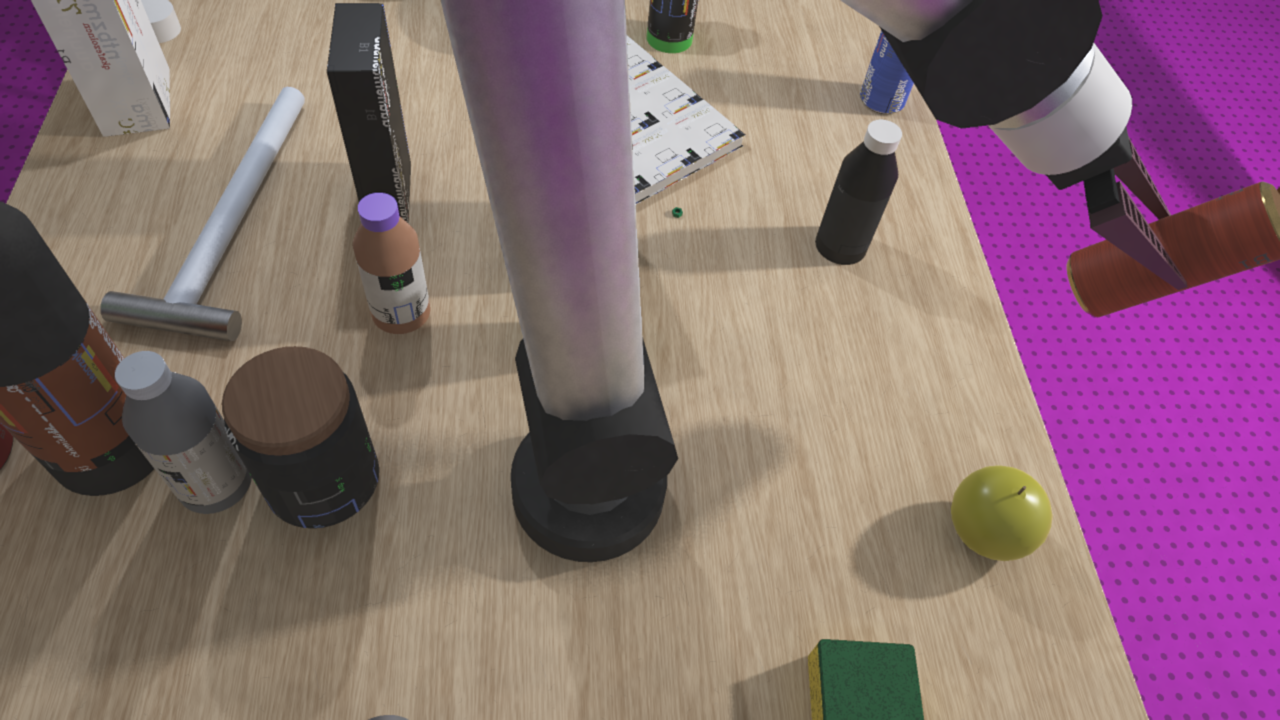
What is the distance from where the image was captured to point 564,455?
1.872 ft

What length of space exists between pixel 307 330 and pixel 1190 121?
2.300m

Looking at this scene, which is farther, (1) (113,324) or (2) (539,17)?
(1) (113,324)

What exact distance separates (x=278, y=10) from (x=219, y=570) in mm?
684

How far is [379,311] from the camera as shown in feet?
2.588

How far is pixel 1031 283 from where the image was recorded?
1.931 meters

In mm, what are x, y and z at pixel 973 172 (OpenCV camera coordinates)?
(772, -434, 2113)

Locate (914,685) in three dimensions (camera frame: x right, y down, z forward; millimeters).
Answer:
(190, 226, 633)

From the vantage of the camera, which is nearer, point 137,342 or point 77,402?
point 77,402

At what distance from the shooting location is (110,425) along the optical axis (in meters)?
0.656

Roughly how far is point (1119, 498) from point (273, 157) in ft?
4.948

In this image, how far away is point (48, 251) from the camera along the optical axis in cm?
56.7

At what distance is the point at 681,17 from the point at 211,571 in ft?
2.436

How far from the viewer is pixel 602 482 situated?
61.5 centimetres

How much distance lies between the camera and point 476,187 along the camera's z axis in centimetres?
92.1

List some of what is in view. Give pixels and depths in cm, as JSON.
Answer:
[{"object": "hammer", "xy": [211, 244], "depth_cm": 82.3}]

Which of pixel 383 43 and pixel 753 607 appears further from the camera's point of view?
pixel 383 43

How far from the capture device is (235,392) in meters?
0.619
